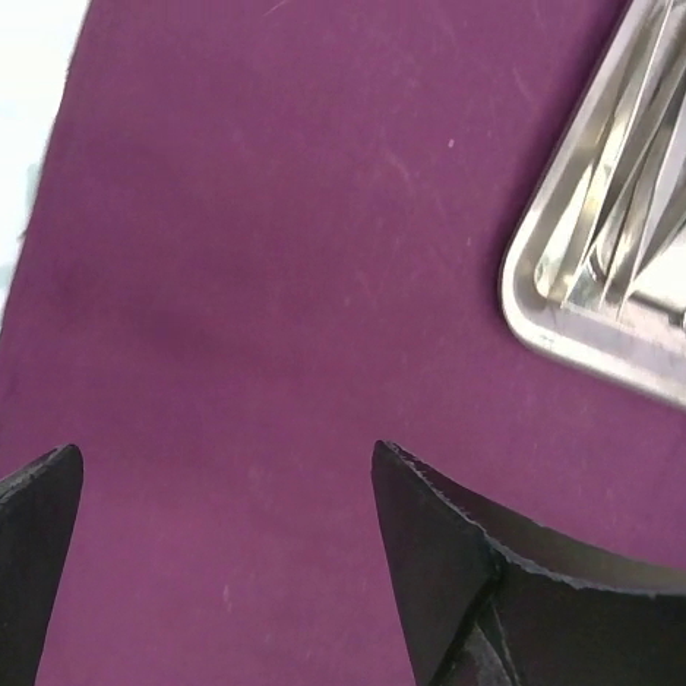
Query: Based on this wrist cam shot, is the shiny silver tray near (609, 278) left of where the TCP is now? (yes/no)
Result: no
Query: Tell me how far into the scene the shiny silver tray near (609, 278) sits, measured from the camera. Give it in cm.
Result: 24.2 centimetres
